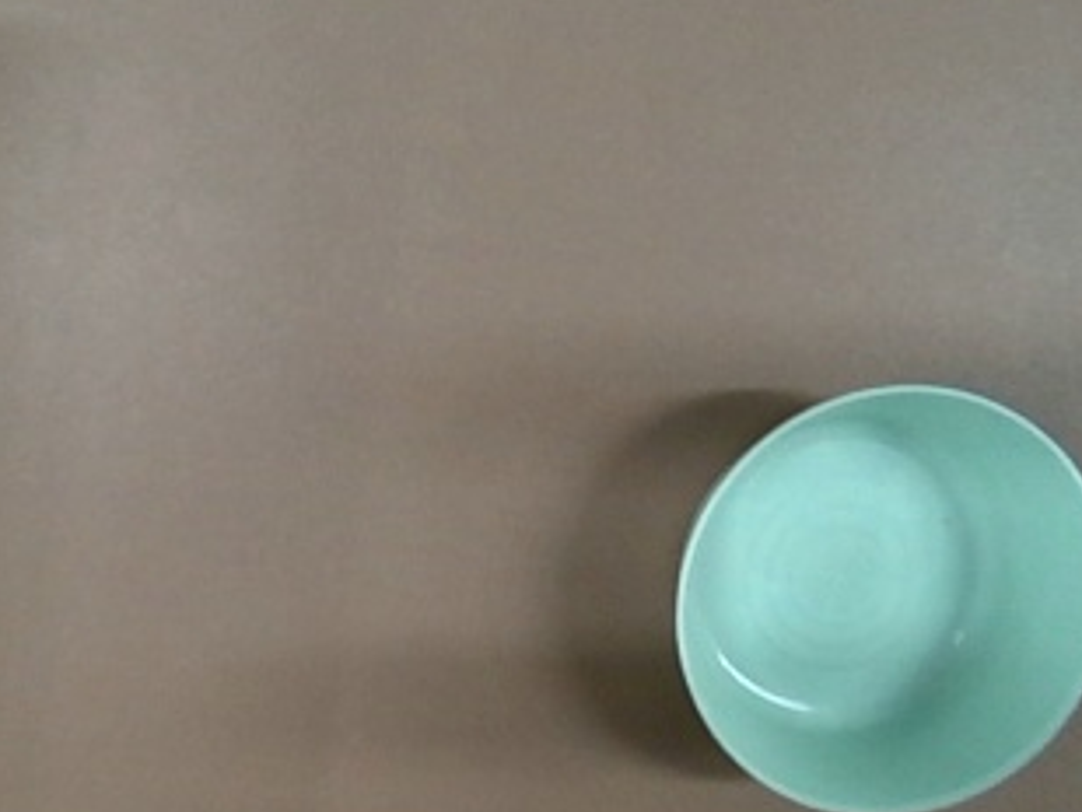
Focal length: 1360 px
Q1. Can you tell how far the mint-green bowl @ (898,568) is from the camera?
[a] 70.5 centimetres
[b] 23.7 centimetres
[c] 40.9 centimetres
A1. [c] 40.9 centimetres

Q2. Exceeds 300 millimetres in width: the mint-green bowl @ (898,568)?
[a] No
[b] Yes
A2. [a] No

